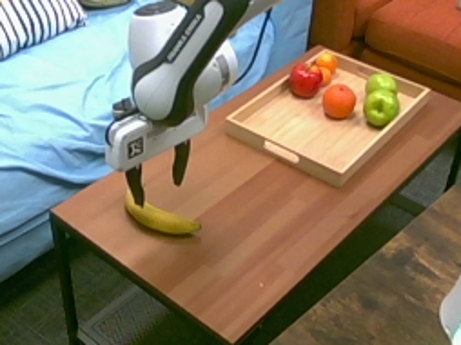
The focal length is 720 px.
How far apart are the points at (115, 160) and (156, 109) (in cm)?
17.9
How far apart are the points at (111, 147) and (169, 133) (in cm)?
11.1
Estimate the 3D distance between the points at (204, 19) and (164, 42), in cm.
16.7
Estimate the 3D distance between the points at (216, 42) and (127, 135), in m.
0.271
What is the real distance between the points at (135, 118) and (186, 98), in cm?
18.8
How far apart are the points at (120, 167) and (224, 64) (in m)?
0.244
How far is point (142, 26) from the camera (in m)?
1.075
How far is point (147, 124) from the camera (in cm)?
115.6
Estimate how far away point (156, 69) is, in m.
0.985
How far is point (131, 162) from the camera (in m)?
1.162
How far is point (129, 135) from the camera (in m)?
1.135
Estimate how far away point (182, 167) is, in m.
1.272
